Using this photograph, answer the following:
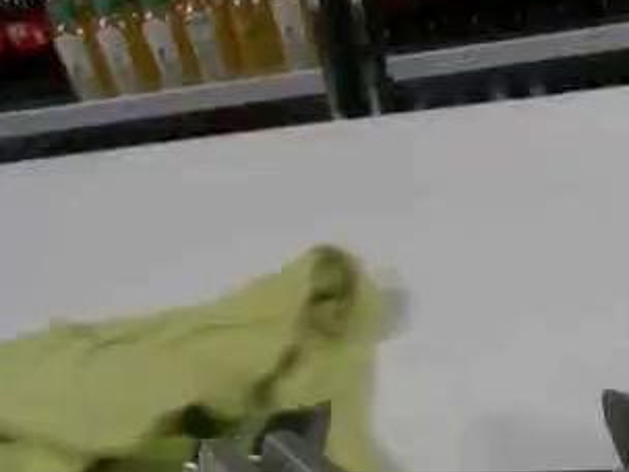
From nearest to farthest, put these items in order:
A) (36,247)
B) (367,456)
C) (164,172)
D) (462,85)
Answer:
(367,456) → (36,247) → (164,172) → (462,85)

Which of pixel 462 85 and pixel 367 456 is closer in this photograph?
pixel 367 456

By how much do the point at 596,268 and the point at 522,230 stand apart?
6.7 cm

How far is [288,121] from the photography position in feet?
4.66

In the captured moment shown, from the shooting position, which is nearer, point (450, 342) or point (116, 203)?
point (450, 342)

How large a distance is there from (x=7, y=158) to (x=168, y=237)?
3.930 feet

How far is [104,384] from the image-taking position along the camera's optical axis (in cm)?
35.8

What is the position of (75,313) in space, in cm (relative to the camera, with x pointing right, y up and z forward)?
(-14.2, -4.8, 45.2)

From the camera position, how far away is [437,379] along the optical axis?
12.41 inches

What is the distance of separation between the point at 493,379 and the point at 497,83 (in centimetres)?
111.0

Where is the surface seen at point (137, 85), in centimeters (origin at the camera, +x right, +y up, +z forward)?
(-28.7, 25.1, 125.1)

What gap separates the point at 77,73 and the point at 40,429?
1019mm

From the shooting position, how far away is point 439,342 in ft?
1.12

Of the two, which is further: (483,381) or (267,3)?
(267,3)

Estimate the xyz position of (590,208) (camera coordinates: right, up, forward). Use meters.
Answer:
(0.182, 0.019, 0.429)

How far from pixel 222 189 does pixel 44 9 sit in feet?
2.67

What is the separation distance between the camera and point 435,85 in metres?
1.33

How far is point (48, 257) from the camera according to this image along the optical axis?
0.54 metres

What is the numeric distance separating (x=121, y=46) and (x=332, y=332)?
98.5 cm

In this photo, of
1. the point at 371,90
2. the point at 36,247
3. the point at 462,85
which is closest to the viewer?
the point at 36,247

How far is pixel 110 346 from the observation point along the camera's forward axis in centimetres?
38.7

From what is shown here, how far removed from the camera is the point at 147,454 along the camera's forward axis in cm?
31.6

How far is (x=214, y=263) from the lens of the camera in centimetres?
47.3
